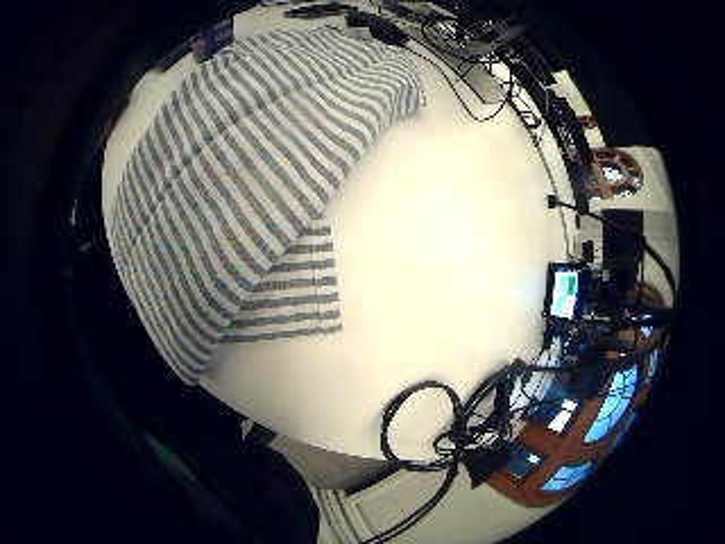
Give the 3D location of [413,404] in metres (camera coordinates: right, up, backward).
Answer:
(0.054, -0.171, -0.162)

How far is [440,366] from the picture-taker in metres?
0.169

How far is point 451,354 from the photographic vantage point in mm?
175

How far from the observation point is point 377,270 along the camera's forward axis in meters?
0.142

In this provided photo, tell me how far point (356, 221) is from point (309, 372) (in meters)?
0.133

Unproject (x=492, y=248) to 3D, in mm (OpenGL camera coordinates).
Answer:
(164, 18, -193)

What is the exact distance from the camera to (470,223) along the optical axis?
0.576 feet

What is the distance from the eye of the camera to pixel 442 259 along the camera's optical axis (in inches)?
6.60

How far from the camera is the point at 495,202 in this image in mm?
191

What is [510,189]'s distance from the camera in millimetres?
207

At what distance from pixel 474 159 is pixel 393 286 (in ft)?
0.636

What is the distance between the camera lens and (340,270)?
0.431ft

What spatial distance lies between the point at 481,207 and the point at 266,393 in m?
0.304

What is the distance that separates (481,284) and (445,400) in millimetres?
163

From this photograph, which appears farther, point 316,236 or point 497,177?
point 497,177

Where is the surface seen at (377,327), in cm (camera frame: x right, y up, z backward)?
(0.8, -5.8, -14.6)

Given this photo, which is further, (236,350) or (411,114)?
(411,114)

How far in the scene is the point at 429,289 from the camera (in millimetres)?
163

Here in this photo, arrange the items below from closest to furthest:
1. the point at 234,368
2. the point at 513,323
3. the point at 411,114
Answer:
the point at 234,368, the point at 411,114, the point at 513,323

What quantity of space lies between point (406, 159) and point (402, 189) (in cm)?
3.4

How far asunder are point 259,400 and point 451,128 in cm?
36.3

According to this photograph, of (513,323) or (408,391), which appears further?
(513,323)

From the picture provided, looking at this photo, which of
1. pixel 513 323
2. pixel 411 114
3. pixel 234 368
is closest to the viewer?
pixel 234 368
